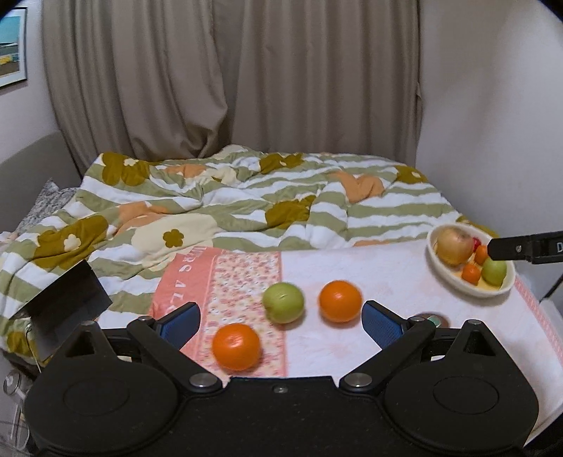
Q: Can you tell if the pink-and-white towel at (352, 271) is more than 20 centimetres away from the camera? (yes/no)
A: yes
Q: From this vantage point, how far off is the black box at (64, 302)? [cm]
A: around 56.9 centimetres
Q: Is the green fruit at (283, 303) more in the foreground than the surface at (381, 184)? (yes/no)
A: yes
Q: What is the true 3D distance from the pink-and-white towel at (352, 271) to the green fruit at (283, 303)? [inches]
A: around 6.0 inches
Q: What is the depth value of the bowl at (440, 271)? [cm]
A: around 37.9 centimetres
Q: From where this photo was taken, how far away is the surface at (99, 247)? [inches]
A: around 29.9 inches
